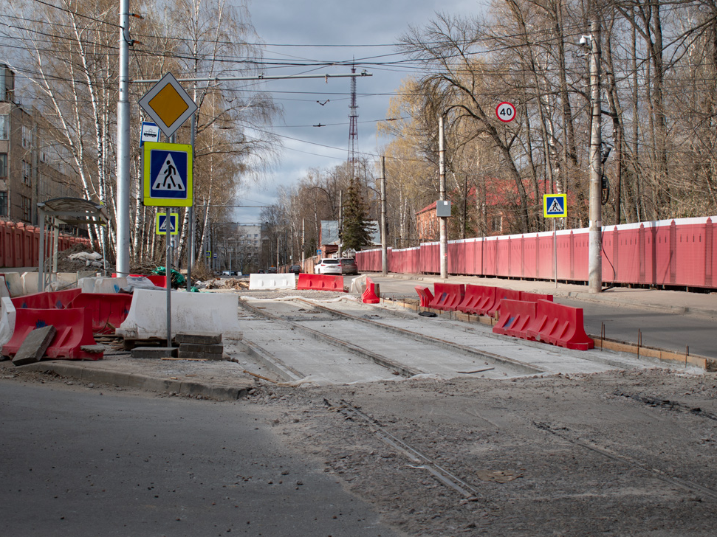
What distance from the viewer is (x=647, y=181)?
3124cm

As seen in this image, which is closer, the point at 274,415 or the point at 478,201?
the point at 274,415

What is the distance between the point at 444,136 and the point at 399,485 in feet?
109

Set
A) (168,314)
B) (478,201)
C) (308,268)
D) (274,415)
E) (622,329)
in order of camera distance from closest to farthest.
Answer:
1. (274,415)
2. (168,314)
3. (622,329)
4. (478,201)
5. (308,268)

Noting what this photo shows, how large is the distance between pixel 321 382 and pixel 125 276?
30.6ft

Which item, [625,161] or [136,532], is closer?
[136,532]

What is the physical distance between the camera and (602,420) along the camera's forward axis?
646 centimetres

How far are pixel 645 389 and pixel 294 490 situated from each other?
4.90 meters

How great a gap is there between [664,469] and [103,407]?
495 cm

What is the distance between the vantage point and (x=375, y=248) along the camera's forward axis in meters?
76.6

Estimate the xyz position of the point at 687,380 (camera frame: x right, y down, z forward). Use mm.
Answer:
(3935, 1336, 8457)

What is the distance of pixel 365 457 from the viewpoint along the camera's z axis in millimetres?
5384

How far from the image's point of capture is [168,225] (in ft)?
44.0

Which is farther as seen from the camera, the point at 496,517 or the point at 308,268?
the point at 308,268

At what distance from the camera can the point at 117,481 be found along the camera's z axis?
4700 millimetres

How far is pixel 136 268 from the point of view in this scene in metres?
32.0

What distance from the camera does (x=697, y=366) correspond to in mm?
9497

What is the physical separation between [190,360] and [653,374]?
19.8ft

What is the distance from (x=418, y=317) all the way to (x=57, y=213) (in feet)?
33.2

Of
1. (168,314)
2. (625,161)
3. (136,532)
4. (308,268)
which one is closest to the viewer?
(136,532)

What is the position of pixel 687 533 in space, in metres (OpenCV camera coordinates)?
(1.78, 1.44, 3.85)

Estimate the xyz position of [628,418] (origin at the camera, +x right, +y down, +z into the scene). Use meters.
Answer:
(2.48, 1.38, 6.53)

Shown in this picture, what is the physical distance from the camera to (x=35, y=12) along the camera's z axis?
32820mm
